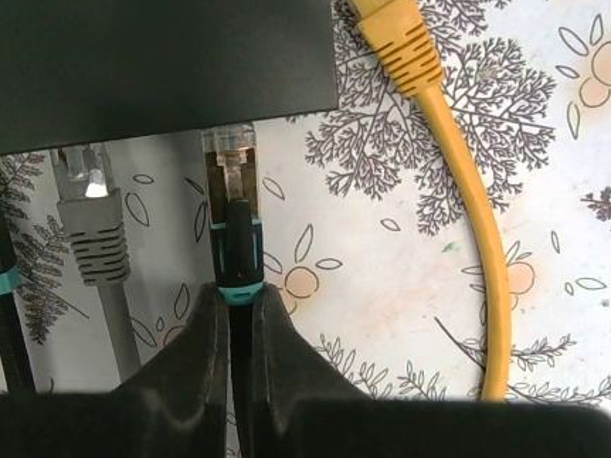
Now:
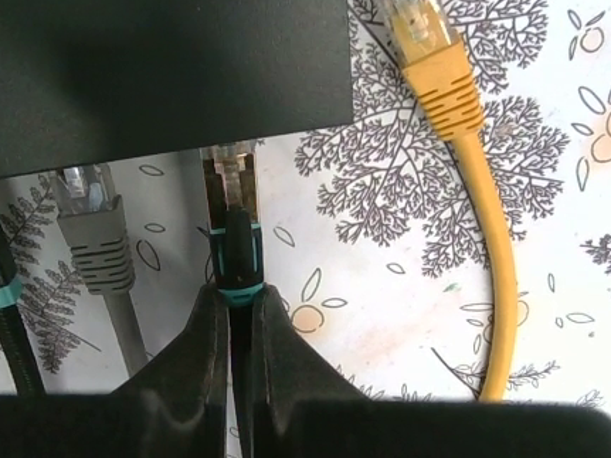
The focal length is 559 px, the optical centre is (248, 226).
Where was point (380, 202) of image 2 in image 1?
[369, 150]
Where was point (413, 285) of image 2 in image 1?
[410, 244]
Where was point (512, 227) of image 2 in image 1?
[507, 179]
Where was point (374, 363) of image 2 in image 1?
[375, 336]
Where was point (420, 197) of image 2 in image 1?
[409, 146]
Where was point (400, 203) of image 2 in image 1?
[389, 152]
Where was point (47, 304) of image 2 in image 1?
[35, 264]
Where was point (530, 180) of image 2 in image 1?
[521, 127]
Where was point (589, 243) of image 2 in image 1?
[589, 196]
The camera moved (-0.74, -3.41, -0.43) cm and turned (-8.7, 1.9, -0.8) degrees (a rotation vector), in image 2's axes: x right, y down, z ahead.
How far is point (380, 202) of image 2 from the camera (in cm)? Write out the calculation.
In image 1: (369, 150)
Lens distortion: small
With the camera's turn undone = (369, 150) rotated by (8.7, -1.9, 0.8) degrees = (355, 63)
Disparity in y = 63 - 202 = -139 px
Pixels from centre = 63 - 226 = -163 px
Depth = (focal length * move down - pixels from centre * move ahead) / disparity = (559 * (-3.41) - (-163) * (-0.43)) / (-139) = (-1906.19 - 70.09) / (-139) = -1976.28 / (-139) = 14.2 cm
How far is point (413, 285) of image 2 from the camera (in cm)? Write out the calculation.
In image 1: (410, 244)
Lens distortion: small
With the camera's turn undone = (410, 244) rotated by (8.7, -1.9, 0.8) degrees = (391, 161)
Disparity in y = 161 - 285 = -124 px
Pixels from centre = 161 - 226 = -65 px
Depth = (focal length * move down - pixels from centre * move ahead) / disparity = (559 * (-3.41) - (-65) * (-0.43)) / (-124) = (-1906.19 - 27.95) / (-124) = -1934.14 / (-124) = 15.6 cm
